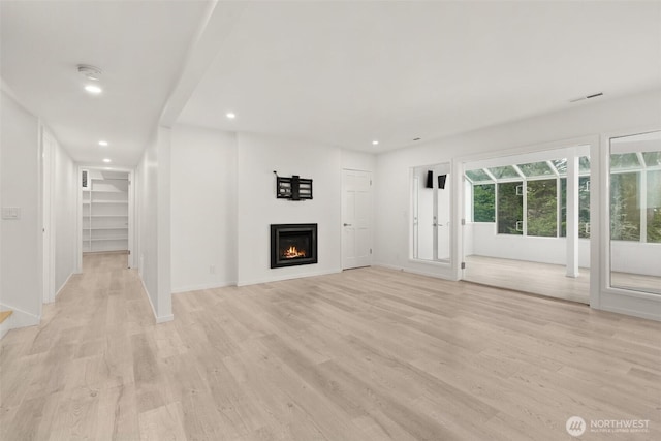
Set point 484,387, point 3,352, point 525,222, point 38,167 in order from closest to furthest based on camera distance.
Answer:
point 484,387
point 3,352
point 38,167
point 525,222

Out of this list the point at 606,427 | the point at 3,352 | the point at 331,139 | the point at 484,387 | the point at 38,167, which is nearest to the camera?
the point at 606,427

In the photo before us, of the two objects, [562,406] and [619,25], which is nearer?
[562,406]

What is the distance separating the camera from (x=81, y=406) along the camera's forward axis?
191cm

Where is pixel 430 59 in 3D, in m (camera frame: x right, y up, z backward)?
(0.91, 1.47, -2.75)

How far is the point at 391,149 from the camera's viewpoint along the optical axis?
261 inches

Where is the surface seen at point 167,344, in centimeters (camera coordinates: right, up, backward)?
(-153, -116, -282)

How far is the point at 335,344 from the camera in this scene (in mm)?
2803

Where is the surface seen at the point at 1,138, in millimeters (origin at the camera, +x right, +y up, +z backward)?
(-3537, 877, -3234)

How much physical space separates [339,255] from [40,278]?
15.0 feet

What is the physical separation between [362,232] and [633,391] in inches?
202

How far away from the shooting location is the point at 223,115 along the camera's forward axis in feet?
13.9

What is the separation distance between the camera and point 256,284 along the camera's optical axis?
5180mm

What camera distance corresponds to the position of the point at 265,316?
11.7 feet

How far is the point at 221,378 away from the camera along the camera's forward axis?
7.30ft

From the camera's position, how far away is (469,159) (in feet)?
17.4

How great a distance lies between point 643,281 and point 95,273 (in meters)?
9.13

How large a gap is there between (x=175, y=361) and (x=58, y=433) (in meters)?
0.85

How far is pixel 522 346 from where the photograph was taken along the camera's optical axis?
2744mm

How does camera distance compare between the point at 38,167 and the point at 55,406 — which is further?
the point at 38,167

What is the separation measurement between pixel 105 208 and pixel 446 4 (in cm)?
1080

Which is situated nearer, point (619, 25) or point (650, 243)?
point (619, 25)

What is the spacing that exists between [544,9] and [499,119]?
2.65 meters
